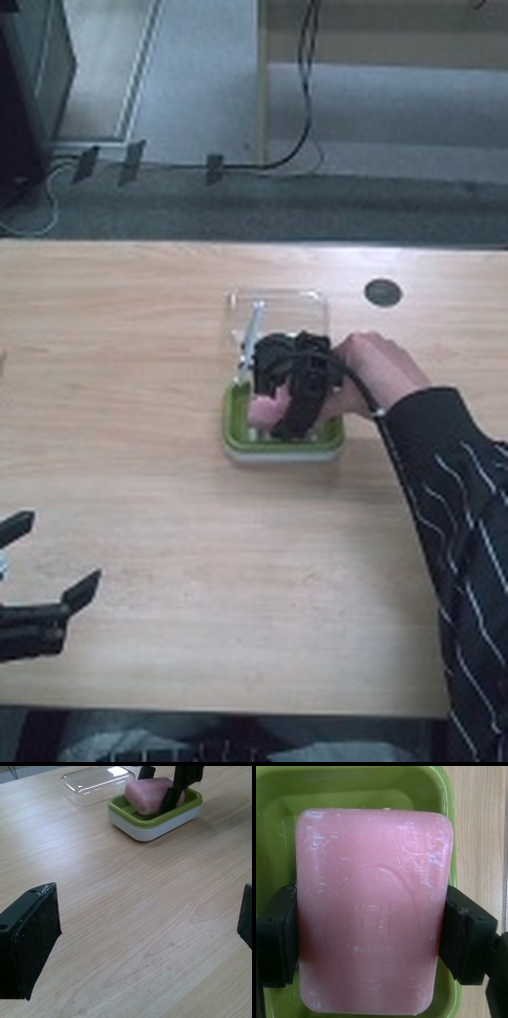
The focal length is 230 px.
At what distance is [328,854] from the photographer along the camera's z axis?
0.066m

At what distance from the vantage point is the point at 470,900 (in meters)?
0.082

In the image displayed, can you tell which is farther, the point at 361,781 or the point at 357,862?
the point at 361,781

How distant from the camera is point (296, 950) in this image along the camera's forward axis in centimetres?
7.4

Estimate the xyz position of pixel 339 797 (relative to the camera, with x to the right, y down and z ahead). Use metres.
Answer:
(-0.020, -0.044, 0.105)

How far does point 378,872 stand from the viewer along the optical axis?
6.9cm

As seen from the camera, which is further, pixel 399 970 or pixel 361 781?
pixel 361 781

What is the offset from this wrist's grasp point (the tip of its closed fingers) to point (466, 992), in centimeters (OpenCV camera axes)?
(6.1, 6.0, 4.6)

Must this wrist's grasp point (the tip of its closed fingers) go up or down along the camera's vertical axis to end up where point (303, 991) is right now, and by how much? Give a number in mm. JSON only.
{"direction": "down", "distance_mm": 29}

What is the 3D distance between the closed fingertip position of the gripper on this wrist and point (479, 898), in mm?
80

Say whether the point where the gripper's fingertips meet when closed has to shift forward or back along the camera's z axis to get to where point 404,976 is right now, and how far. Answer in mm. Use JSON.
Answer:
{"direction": "back", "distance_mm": 33}

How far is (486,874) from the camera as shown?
6.14 inches

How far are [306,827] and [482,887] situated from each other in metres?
0.126

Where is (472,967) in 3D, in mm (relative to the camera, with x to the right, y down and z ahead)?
(27, 23, 74)

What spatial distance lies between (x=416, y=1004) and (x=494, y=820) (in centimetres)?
12.5

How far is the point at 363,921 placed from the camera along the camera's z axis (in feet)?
0.236

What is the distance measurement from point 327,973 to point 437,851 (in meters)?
0.053

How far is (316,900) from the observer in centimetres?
7.0

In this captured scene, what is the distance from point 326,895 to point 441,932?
0.041 meters

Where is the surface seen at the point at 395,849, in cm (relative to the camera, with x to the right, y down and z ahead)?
(0.4, -1.2, 6.8)

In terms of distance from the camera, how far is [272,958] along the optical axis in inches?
2.39

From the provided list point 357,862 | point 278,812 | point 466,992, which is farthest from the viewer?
point 466,992

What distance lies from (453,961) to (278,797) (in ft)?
0.309

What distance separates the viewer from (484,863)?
0.508 ft

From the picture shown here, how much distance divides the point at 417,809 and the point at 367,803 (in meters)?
0.024

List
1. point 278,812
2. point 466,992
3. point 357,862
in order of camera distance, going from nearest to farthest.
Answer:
point 357,862 < point 278,812 < point 466,992
